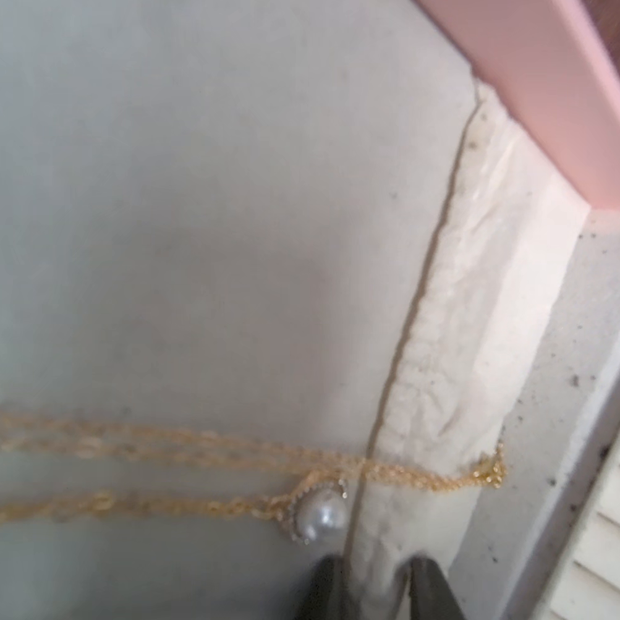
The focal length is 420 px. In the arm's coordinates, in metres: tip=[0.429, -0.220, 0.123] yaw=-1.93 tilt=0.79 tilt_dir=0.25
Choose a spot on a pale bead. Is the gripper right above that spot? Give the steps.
Pale bead: at (321, 511)
Where the gripper would land: (369, 557)
Gap right in the picture ~ -0.001 m
Gap up in the picture ~ 0.014 m
Picture right, in the arm's axes = (cos(yaw), sin(yaw)) = (cos(-1.93), sin(-1.93)) = (-0.352, -0.936)
Picture up, in the arm's axes = (-sin(yaw), cos(yaw)) = (0.936, -0.352)
Move = gap right * picture right + gap up * picture up = -0.001 * (-0.352, -0.936) + 0.014 * (0.936, -0.352) = (0.013, -0.004) m
Target = tip + move = (0.429, -0.220) + (0.013, -0.004) = (0.442, -0.224) m
Distance to move = sqrt(0.013**2 + (-0.004)**2) = 0.014 m
Lined up (within 0.02 m)? 0.014 < 0.02, so yes
